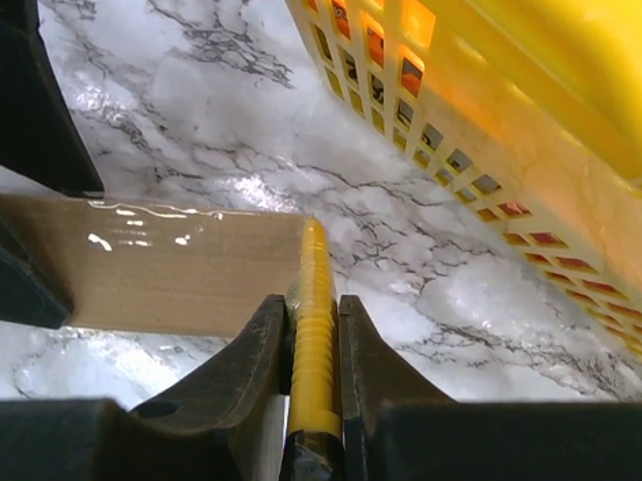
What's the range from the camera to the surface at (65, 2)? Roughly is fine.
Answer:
About 32 cm from the camera.
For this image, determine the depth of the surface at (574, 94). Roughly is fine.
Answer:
I'd estimate 7 cm.
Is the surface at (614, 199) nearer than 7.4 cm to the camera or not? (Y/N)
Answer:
N
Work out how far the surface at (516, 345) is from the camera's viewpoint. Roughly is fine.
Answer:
The surface at (516, 345) sits about 30 cm away.
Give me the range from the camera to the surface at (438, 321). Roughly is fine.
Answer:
It's about 30 cm away.
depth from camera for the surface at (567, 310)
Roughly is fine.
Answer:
Looks like 30 cm.
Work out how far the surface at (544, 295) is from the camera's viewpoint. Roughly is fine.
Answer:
30 cm, roughly.
